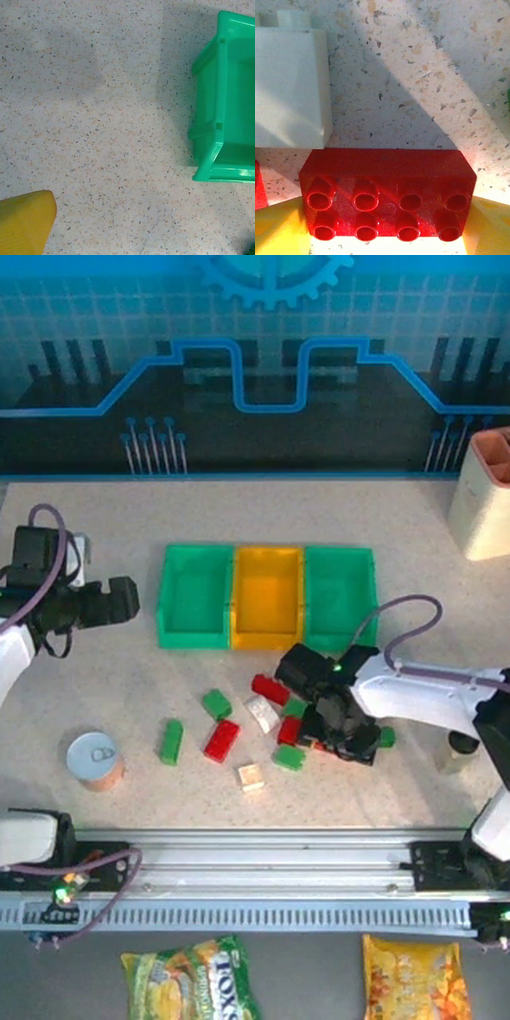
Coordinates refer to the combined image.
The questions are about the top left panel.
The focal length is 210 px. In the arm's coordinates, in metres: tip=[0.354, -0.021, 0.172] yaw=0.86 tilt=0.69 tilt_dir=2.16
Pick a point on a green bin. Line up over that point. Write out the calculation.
Green bin: at (207, 106)
Where the gripper would land: (129, 180)
Gap right in the image: about 0.085 m
Gap up in the image: about 0.085 m
Image right, in the arm's axes = (cos(yaw), sin(yaw)) = (cos(0.86), sin(0.86)) = (0.652, 0.758)
Image up, in the arm's axes = (-sin(yaw), cos(yaw)) = (-0.758, 0.652)
Move = gap right * image right + gap up * image up = 0.085 * (0.652, 0.758) + 0.085 * (-0.758, 0.652) = (-0.009, 0.120) m
Goal = tip + move = (0.354, -0.021) + (-0.009, 0.120) = (0.345, 0.099) m
Length of the move = sqrt((-0.009)^2 + 0.120^2) = 0.120 m
Lined up before moving (within 0.02 m)? 0.120 >= 0.02, so no
